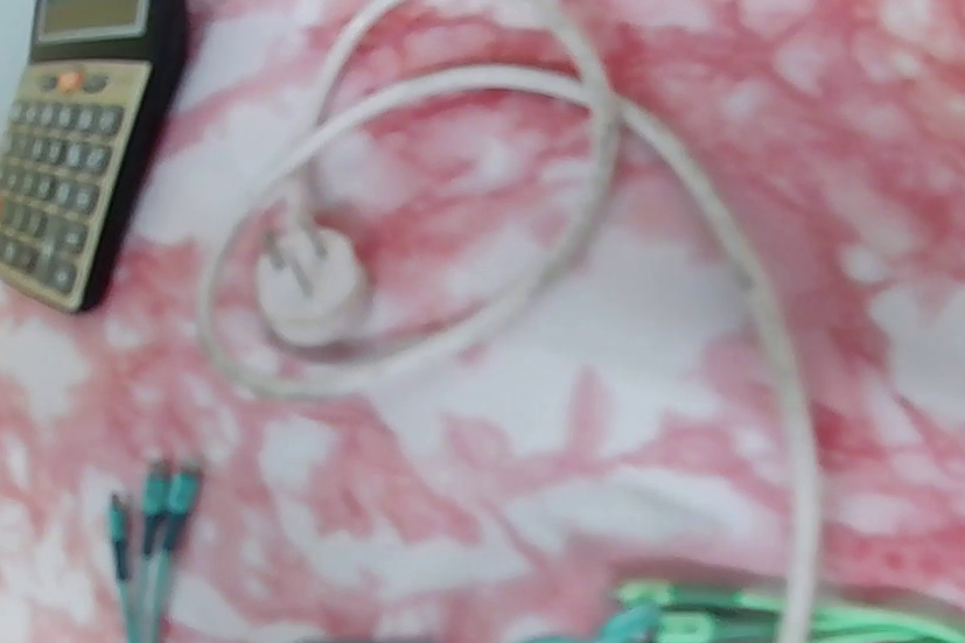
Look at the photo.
right or left: to end up in the horizontal centre of the frame, which way does the plug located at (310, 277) move?
=> right
Is the plug wider than 2 centimeters across? Reply YES or NO.
=> YES
